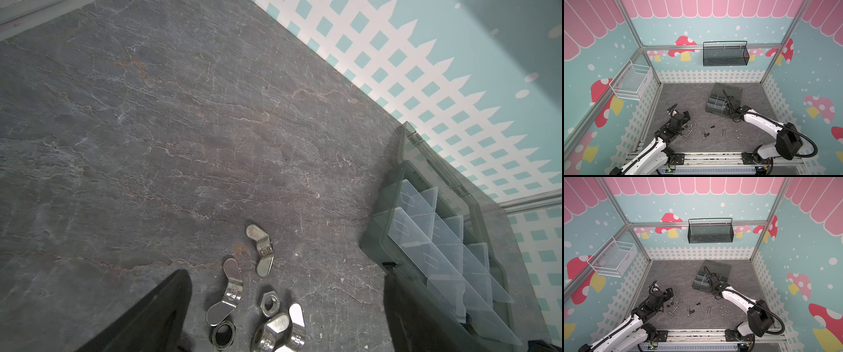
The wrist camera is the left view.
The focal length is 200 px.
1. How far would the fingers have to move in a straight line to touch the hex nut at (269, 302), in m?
0.151 meters
